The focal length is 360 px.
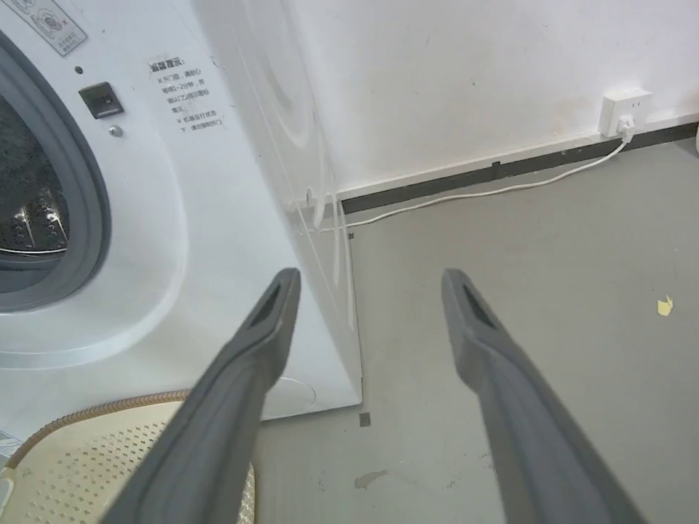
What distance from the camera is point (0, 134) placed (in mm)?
259

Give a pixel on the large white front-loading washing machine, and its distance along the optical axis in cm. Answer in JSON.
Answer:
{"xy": [203, 183], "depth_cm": 27.6}

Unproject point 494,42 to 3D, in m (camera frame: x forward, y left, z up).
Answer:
(0.691, -0.291, 0.441)

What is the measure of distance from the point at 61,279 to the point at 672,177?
43.10 inches

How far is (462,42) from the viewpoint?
0.690 metres

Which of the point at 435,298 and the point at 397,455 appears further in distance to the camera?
the point at 435,298

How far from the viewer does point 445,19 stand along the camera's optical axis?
2.181 ft

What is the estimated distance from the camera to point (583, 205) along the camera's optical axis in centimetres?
75.0

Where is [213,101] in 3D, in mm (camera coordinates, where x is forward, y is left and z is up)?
(238, 91, 108)

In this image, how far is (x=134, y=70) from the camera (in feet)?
0.735

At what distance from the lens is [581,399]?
478 millimetres

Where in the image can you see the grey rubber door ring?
[87, 190]

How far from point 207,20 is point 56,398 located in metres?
0.508

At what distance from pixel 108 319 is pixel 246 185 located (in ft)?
0.828

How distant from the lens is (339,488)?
47.4cm

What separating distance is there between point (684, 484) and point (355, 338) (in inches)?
17.84

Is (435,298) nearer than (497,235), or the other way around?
(435,298)

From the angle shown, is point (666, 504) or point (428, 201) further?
point (428, 201)

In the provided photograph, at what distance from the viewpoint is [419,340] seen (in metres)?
0.612
